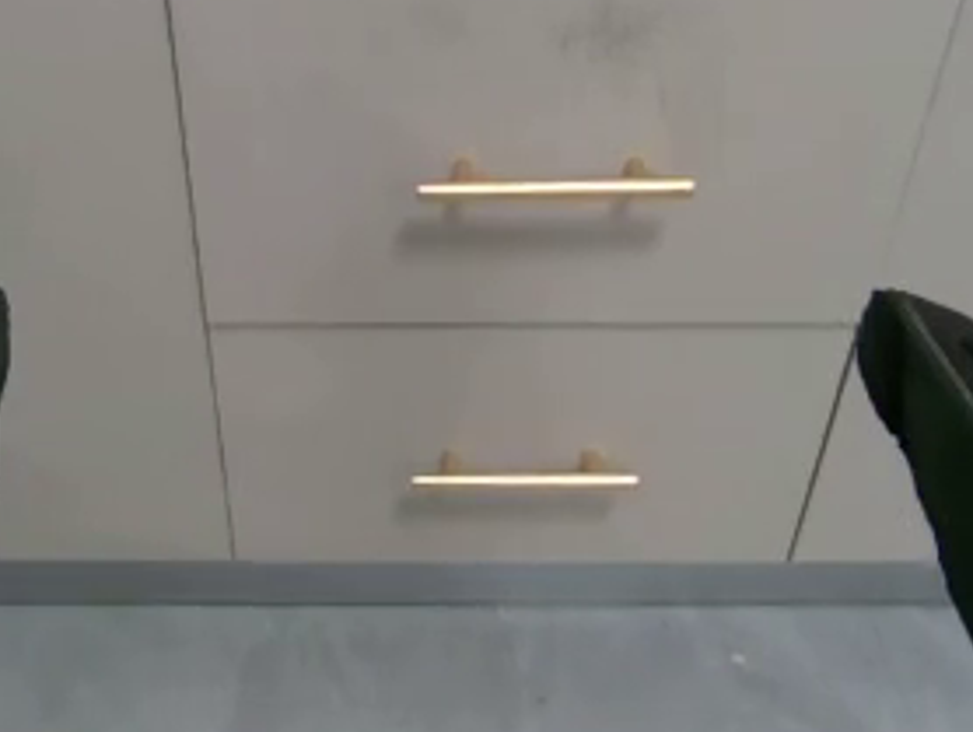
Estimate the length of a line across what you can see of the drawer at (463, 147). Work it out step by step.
True span ≈ 39.6 cm
Opposite edges: (190, 147), (911, 147)
Apparent span = 911 - 190 = 721 px
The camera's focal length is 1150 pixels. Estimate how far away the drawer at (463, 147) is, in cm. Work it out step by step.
Distance = focal length · true span / apparent span = 1150 · 39.6 / 721 = 63.2 cm
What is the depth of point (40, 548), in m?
0.857
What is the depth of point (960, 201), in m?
0.644
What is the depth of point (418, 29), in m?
0.586
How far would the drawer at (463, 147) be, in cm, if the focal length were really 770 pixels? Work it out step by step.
Distance = focal length · true span / apparent span = 770 · 39.6 / 721 = 42.3 cm
